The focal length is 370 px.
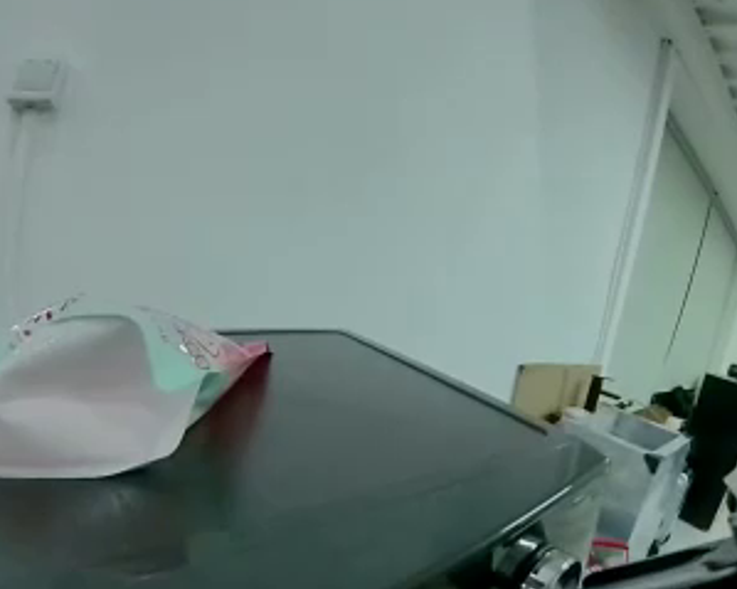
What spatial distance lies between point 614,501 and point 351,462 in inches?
52.61

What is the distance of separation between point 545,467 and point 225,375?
216 millimetres

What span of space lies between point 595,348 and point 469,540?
166.1 centimetres

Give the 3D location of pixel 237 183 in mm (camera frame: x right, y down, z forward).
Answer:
(-252, -215, 778)

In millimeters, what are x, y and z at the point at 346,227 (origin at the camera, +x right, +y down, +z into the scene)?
(-50, -146, 887)

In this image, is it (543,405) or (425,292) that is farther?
(543,405)

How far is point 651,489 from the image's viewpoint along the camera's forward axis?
2.943 ft

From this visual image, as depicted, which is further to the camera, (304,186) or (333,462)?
(304,186)

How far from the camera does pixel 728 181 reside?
2.098m

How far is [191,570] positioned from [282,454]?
97 millimetres

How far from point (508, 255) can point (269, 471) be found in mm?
1074

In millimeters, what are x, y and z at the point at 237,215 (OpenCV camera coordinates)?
(-252, -155, 785)

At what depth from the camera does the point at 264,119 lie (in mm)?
781

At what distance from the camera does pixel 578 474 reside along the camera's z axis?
0.180 metres

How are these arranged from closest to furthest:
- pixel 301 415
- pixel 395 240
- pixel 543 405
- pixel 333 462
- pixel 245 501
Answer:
pixel 245 501, pixel 333 462, pixel 301 415, pixel 395 240, pixel 543 405

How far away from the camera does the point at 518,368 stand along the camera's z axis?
1.224m

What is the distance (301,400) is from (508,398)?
3.605 ft

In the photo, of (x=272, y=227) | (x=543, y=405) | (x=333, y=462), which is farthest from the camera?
(x=543, y=405)

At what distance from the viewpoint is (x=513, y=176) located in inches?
42.79

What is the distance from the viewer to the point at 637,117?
4.453 feet

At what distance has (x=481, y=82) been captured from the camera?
98.5cm

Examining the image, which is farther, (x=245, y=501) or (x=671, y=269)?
(x=671, y=269)

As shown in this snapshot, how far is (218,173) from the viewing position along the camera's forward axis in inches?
29.89
